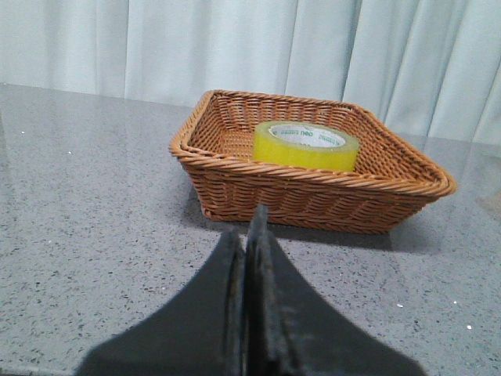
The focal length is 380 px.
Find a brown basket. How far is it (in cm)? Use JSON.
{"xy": [313, 200], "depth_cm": 31.4}
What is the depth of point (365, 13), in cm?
70.3
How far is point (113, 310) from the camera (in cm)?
22.6
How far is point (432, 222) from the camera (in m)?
0.397
